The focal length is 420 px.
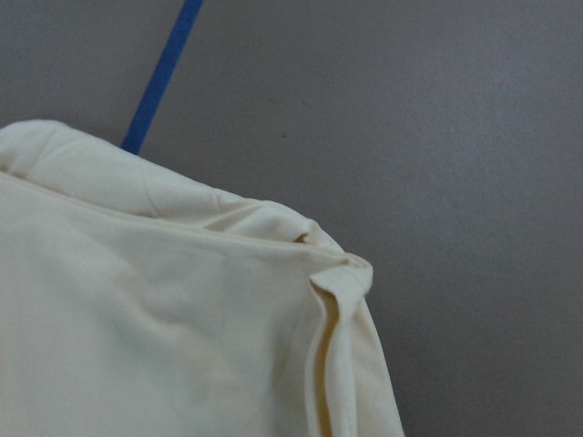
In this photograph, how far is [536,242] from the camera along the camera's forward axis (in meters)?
0.20

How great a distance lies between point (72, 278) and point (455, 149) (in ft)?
0.64

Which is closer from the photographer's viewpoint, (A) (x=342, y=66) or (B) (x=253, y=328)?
(B) (x=253, y=328)

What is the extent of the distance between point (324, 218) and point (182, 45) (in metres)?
0.12

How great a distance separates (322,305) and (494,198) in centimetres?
10.2

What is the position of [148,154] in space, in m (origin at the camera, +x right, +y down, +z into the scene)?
(-0.073, -0.032, 0.214)

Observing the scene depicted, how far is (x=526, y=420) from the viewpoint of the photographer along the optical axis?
183 millimetres

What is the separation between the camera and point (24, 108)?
0.722ft

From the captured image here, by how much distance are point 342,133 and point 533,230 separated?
0.342 ft

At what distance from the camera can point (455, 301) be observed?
195 millimetres

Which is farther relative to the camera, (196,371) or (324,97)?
(324,97)

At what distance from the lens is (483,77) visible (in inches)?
8.84

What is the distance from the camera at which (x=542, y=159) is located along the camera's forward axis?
213 mm

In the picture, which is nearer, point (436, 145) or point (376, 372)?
point (376, 372)

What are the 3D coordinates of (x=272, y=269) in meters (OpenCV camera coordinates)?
(-0.009, 0.024, 0.191)

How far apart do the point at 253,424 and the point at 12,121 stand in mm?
193

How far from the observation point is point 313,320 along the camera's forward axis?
0.19 m

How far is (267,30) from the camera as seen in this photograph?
232mm

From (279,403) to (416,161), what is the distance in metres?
0.13

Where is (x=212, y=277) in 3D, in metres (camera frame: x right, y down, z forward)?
(-0.037, 0.027, 0.192)

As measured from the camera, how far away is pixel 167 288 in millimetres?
192
